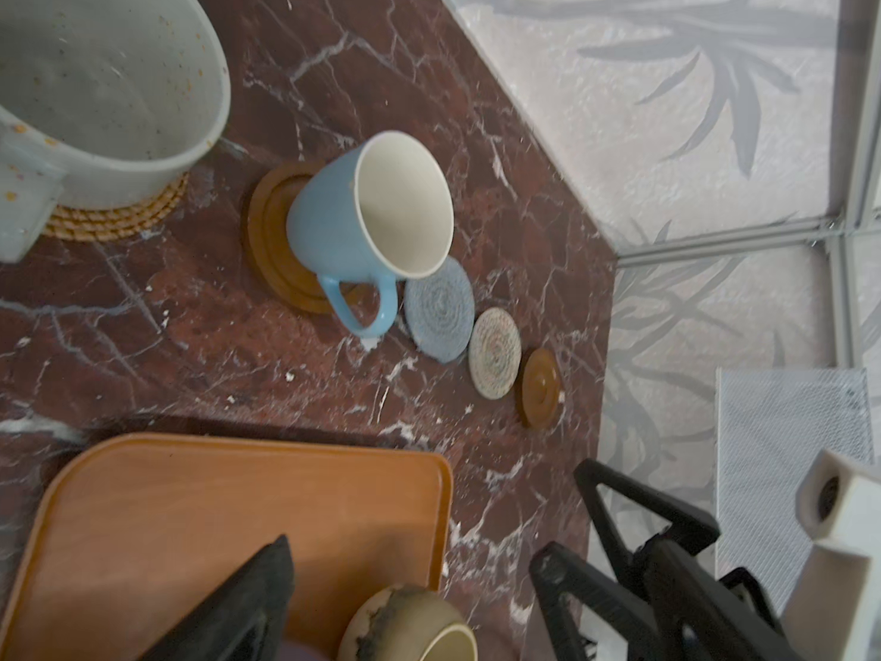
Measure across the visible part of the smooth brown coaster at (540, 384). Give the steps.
Actual span ≈ 11.0 cm
Edge pixels: (534, 429), (546, 349)
Span in the image = sqrt((546 - 534)^2 + (429 - 349)^2) = 81 px
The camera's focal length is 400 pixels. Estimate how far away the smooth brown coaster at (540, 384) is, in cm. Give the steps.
Distance from the camera = focal length * actual span / span in the image = 400 * 11.0 / 81 = 54.3 cm
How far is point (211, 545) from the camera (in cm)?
25.9
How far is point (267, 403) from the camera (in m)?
0.29
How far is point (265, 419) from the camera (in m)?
0.29
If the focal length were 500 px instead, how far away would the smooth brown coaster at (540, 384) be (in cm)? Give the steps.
Distance from the camera = focal length * actual span / span in the image = 500 * 11.0 / 81 = 67.9 cm
